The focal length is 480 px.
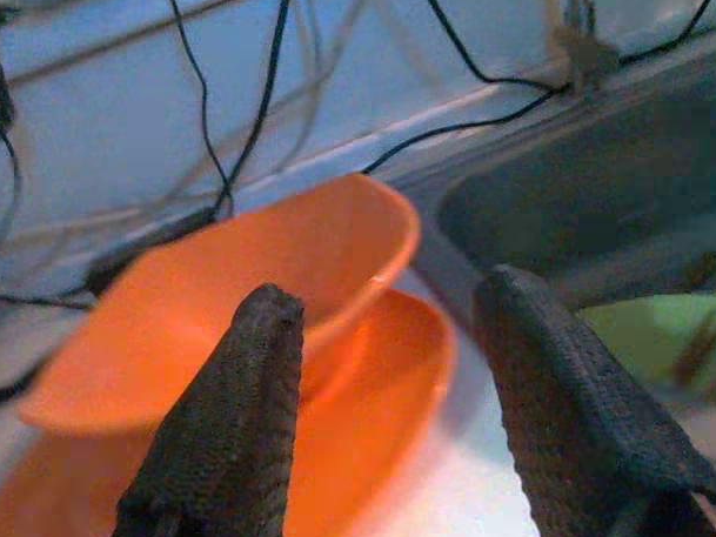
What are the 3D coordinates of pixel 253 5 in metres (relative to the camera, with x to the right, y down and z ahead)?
(-0.090, -0.226, 0.408)

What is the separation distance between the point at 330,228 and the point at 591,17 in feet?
1.192

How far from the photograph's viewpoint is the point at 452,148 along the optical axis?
484 mm

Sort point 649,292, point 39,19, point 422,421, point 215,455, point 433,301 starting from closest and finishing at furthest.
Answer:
point 215,455, point 422,421, point 433,301, point 39,19, point 649,292

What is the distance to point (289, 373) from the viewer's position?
0.087 m

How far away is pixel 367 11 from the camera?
17.32 inches

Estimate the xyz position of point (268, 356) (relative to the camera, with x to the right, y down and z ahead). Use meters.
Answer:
(-0.014, 0.014, 0.076)

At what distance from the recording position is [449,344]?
0.205 metres

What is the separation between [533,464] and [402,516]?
99 mm

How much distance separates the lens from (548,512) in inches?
2.84

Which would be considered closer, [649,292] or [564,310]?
[564,310]

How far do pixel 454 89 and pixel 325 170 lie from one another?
0.158 m

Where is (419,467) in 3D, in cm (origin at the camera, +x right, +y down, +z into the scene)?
(2.3, 7.4, 17.5)

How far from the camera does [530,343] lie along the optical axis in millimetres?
77

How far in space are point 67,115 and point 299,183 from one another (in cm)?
21.5

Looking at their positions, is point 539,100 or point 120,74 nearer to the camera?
point 120,74

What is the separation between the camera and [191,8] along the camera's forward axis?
0.398 meters

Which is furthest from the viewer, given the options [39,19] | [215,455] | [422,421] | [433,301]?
[39,19]

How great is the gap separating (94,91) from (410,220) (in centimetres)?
34.8

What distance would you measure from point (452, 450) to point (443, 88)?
40.9 cm

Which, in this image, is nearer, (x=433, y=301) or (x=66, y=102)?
(x=433, y=301)

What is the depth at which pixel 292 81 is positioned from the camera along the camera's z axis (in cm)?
45.0

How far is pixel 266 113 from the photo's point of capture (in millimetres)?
421
